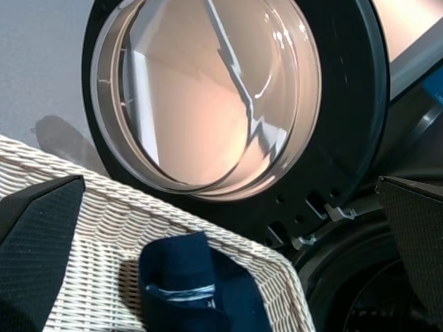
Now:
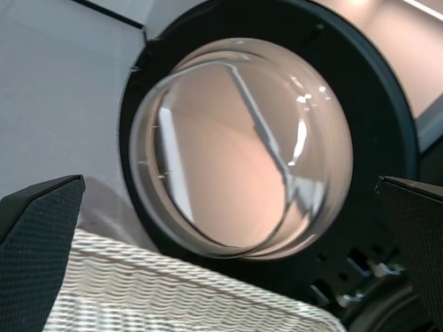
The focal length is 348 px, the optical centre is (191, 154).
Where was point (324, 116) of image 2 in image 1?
[298, 51]
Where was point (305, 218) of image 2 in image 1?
[266, 158]
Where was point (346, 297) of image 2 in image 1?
[300, 239]
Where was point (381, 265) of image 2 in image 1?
[338, 209]
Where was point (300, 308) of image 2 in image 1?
[253, 248]
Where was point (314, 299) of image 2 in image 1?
[268, 241]
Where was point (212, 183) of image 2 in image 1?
[175, 117]
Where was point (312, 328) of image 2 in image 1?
[264, 268]
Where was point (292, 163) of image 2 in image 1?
[257, 96]
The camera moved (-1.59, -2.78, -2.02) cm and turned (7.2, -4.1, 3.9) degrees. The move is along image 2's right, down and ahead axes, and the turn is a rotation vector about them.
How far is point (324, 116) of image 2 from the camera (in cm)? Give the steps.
Same point in image 1: (298, 51)
Lens distortion: small
With the camera's turn undone = (298, 51) rotated by (-7.2, 4.1, -3.9) degrees = (316, 87)
Parallax in y = 87 − 116 = -29 px
Pixels from centre = 87 − 154 = -67 px
Depth = (focal length × move down − pixels from centre × move ahead) / parallax = (348 × (-2.78) − (-67) × (-2.02)) / (-29) = (-967.44 − 135.34) / (-29) = -1102.78 / (-29) = 38.0 cm
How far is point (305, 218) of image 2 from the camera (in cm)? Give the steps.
Same point in image 1: (266, 158)
Lens distortion: small
With the camera's turn undone = (266, 158) rotated by (-7.2, 4.1, -3.9) degrees = (295, 196)
Parallax in y = 196 − 218 = -22 px
Pixels from centre = 196 − 154 = 42 px
Depth = (focal length × move down − pixels from centre × move ahead) / parallax = (348 × (-2.78) − 42 × (-2.02)) / (-22) = (-967.44 − (-84.84)) / (-22) = -882.6 / (-22) = 40.1 cm
